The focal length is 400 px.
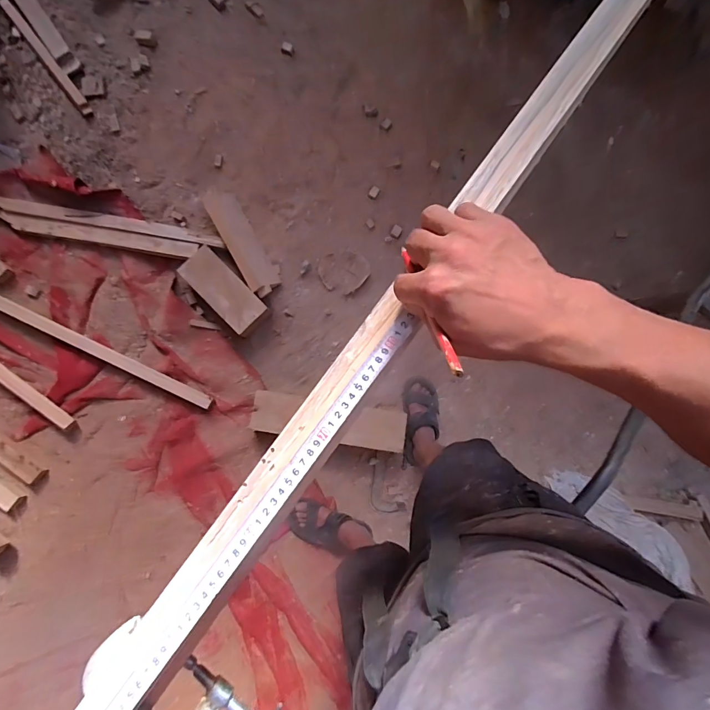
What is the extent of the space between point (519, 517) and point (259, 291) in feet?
3.17

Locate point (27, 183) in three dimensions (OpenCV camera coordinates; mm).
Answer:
(-1022, -533, 1214)

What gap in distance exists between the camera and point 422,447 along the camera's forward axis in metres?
1.20

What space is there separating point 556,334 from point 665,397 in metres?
0.07

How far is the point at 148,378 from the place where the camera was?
1.20 meters

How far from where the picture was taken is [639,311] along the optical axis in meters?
0.26

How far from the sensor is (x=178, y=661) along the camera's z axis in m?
0.38

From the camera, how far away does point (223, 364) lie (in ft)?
4.23

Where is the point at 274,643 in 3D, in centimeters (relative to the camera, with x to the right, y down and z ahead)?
(-23.8, 84.8, 118.0)

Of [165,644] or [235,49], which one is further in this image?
[235,49]

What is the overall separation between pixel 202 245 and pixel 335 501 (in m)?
0.90

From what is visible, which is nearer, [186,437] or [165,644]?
[165,644]

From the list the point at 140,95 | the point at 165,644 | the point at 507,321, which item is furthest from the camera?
the point at 140,95

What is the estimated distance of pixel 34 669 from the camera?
1.25m

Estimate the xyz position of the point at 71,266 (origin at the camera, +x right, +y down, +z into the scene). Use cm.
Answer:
(-89.7, -27.9, 123.9)

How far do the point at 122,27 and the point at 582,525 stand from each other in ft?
6.12

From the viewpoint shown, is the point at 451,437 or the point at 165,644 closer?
the point at 165,644

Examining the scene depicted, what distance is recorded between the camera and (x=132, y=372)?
1.19m

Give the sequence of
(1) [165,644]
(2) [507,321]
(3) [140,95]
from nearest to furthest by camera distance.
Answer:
(2) [507,321] → (1) [165,644] → (3) [140,95]

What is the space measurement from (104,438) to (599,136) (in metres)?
1.86

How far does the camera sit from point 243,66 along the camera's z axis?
1300 millimetres

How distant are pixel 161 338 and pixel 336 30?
1.22m

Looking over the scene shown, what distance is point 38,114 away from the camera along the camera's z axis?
4.226 ft
